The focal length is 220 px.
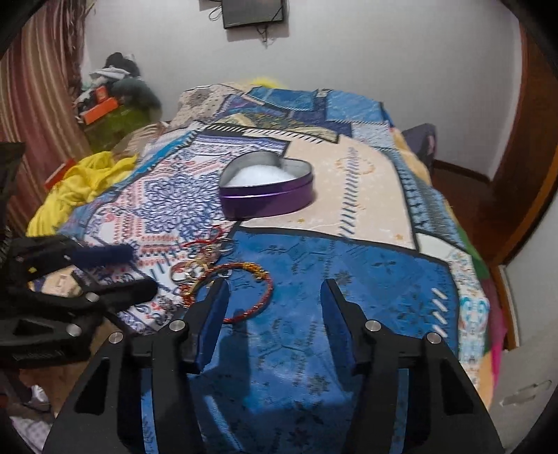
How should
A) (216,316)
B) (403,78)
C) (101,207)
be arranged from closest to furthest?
(216,316)
(101,207)
(403,78)

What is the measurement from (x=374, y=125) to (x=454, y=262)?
56.2 centimetres

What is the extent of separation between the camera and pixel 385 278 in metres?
0.139

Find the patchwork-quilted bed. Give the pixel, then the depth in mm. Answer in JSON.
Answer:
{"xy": [366, 279], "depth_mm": 141}

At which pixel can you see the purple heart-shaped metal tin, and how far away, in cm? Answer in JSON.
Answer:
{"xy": [267, 196], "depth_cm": 19.7}

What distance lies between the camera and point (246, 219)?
0.702 feet

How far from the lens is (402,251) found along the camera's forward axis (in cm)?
15.5

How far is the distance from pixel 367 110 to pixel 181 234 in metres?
0.689

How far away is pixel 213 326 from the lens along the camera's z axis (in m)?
0.084

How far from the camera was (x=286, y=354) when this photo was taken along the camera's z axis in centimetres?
11.7

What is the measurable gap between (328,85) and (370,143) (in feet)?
3.159

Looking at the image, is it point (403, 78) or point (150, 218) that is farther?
point (403, 78)

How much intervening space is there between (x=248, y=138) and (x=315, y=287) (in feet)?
0.919

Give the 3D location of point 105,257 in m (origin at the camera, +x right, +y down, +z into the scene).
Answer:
(-0.134, 0.021, 0.135)

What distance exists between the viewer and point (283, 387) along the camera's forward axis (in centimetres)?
10.1

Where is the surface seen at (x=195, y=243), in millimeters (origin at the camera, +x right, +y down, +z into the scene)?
(-72, 12, 196)

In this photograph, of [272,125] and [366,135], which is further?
[366,135]

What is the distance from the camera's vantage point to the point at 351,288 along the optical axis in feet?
0.456

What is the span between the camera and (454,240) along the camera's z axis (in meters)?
0.167
